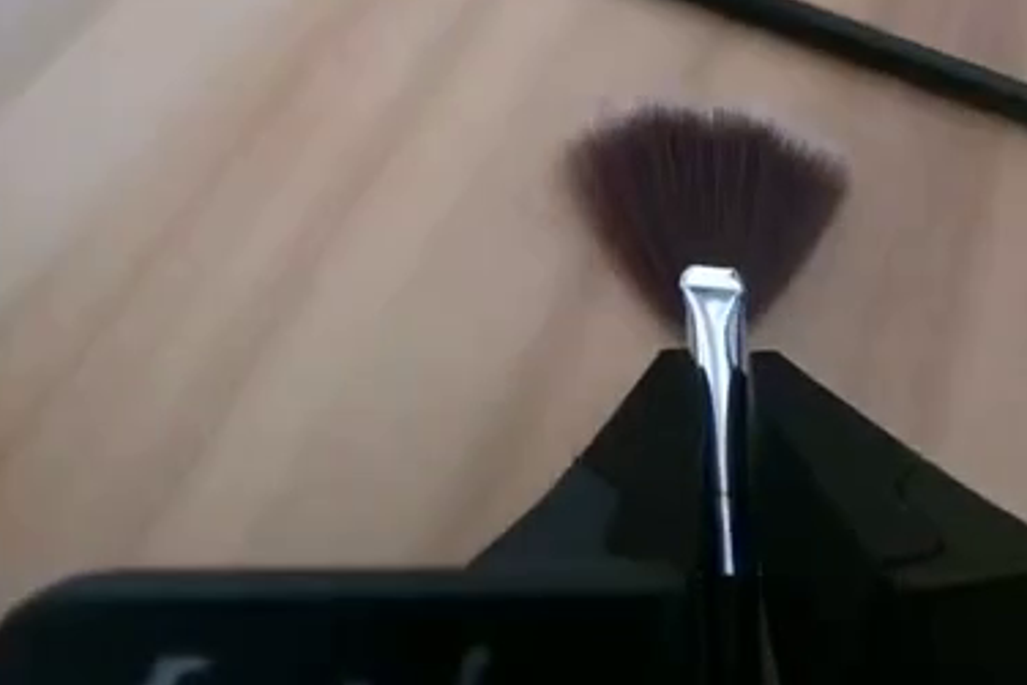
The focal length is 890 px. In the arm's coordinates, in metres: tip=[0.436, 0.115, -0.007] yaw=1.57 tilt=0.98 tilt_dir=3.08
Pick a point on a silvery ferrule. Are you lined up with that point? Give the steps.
Silvery ferrule: pixel (711, 326)
Spot straight below the gripper: (725, 399)
Offset right in the image ~ -0.002 m
Offset up in the image ~ 0.008 m
Image right, in the arm's axes = (cos(yaw), sin(yaw)) = (cos(1.57), sin(1.57)) = (0.001, 1.000)
Image up, in the arm's axes = (-sin(yaw), cos(yaw)) = (-1.000, 0.001)
Move = offset right * image right + offset up * image up = -0.002 * (0.001, 1.000) + 0.008 * (-1.000, 0.001) = (-0.008, -0.002) m
Goal = tip + move = (0.436, 0.115) + (-0.008, -0.002) = (0.428, 0.113) m
Distance to move = sqrt((-0.008)**2 + (-0.002)**2) = 0.008 m
Lined up (within 0.02 m)? 0.008 < 0.02, so yes
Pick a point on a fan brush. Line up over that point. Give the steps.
Fan brush: pixel (706, 211)
Spot straight below the gripper: (725, 399)
Offset right in the image ~ -0.002 m
Offset up in the image ~ 0.026 m
Image right, in the arm's axes = (cos(yaw), sin(yaw)) = (cos(1.57), sin(1.57)) = (0.001, 1.000)
Image up, in the arm's axes = (-sin(yaw), cos(yaw)) = (-1.000, 0.001)
Move = offset right * image right + offset up * image up = -0.002 * (0.001, 1.000) + 0.026 * (-1.000, 0.001) = (-0.026, -0.002) m
Goal = tip + move = (0.436, 0.115) + (-0.026, -0.002) = (0.410, 0.113) m
Distance to move = sqrt((-0.026)**2 + (-0.002)**2) = 0.026 m
Lined up to begin with (within 0.02 m)? 0.026 >= 0.02, so no
